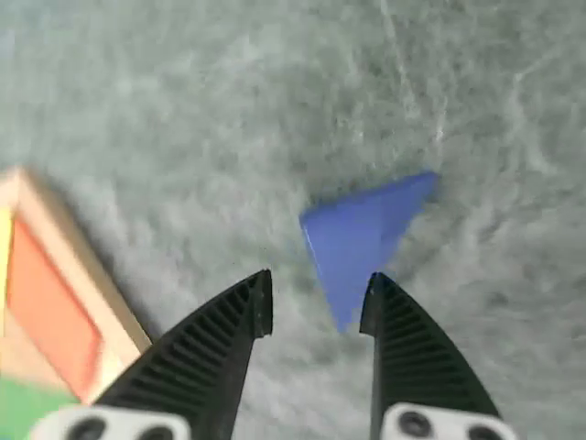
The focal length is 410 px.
Question: Is the dark blue triangle at (x=364, y=229) at less than 300 millimetres from the camera?
Answer: yes

Question: When you look at this picture and think about how far things are from the camera, which would you say is nearer, the point at (x=84, y=84) or the point at (x=299, y=422)? Answer in a sentence.
Answer: The point at (x=84, y=84) is closest.

Question: What distance is the point at (x=40, y=245) from the camera at? Use millimeters. Tell me briefly.
Answer: Close to 151 millimetres.

Question: Can you tell how far the point at (x=538, y=375) is from the camera? Use millimeters. Tell me briefly.
Answer: 158 millimetres.

Question: Depth estimate for the point at (x=557, y=348), please. Use millimeters. Answer in a sentence.
Answer: That's 155 millimetres.

